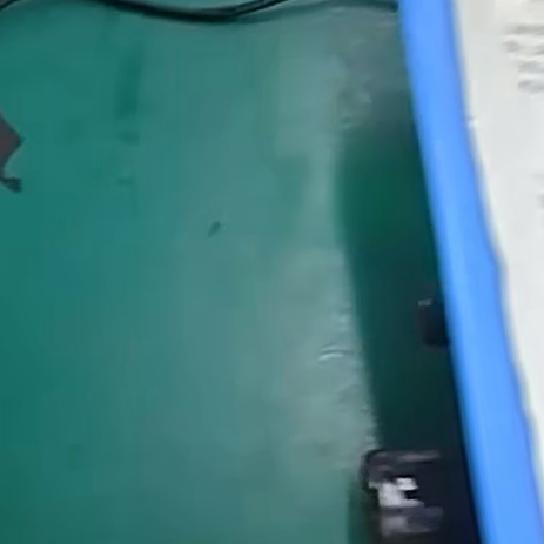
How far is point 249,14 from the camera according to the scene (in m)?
0.297

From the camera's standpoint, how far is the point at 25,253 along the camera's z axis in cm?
27.1

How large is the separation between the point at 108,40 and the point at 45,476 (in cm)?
13.8

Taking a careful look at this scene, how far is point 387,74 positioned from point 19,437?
0.154m

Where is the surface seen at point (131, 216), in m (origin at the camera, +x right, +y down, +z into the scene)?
(-0.042, -0.017, 0.278)

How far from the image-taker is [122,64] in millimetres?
292

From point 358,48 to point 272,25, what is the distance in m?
0.029

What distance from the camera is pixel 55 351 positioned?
0.260 metres

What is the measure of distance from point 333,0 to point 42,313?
0.442ft

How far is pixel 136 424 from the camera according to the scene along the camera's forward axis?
0.837ft

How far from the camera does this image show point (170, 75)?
0.951 ft

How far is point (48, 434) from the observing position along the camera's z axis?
250 millimetres

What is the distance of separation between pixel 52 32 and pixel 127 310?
98 millimetres

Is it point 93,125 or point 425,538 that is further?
point 93,125

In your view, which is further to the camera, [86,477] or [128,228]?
[128,228]

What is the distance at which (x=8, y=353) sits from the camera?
0.843 ft

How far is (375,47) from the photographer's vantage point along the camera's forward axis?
0.291 meters

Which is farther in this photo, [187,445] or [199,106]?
[199,106]

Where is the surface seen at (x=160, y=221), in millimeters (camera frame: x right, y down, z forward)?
(-34, -15, 277)

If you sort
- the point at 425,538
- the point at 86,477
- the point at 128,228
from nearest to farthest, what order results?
the point at 425,538 → the point at 86,477 → the point at 128,228

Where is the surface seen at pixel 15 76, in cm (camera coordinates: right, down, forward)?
(-8.1, -6.2, 29.1)

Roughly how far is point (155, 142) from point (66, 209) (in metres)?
0.034

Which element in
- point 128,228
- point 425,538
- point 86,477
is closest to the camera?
point 425,538
